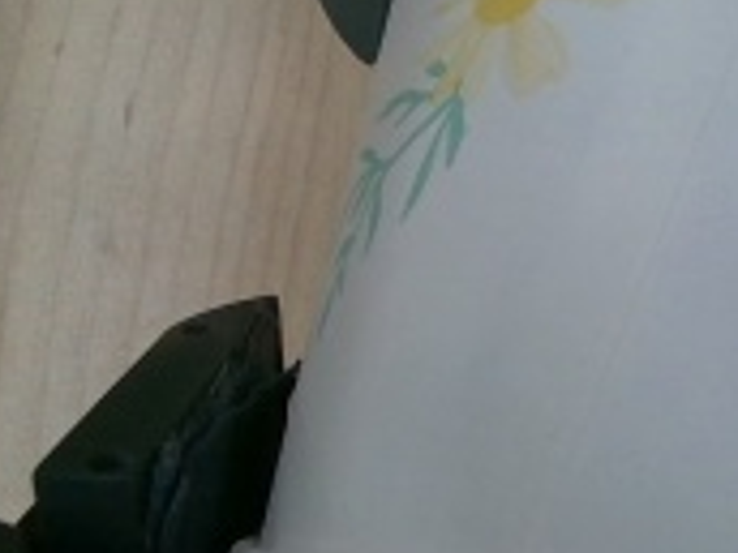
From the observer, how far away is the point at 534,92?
0.062m

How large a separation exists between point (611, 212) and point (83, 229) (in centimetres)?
13.4

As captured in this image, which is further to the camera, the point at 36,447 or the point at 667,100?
the point at 36,447

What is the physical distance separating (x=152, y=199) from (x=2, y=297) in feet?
0.100

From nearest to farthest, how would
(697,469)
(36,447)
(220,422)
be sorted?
(697,469) → (220,422) → (36,447)

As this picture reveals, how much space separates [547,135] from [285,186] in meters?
0.119

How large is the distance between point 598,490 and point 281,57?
0.469ft

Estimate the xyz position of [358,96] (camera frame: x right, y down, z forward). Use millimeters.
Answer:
(-1, -34, 180)

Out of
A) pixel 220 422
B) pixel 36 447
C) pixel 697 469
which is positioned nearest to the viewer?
pixel 697 469

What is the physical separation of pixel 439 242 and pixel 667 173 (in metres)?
0.015

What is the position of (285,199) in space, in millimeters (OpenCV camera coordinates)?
(-14, -14, 175)

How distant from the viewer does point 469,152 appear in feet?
0.207

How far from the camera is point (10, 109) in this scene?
179 millimetres

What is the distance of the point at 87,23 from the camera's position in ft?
0.601

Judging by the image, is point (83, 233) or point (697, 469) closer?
point (697, 469)

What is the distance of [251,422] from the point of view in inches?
3.20

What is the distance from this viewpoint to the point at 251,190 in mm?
176

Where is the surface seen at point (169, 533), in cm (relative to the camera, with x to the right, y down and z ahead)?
(-1.4, 1.8, 6.8)

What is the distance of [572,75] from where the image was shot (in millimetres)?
61

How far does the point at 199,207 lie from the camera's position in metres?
0.175

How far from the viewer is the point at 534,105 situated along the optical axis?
0.062 metres
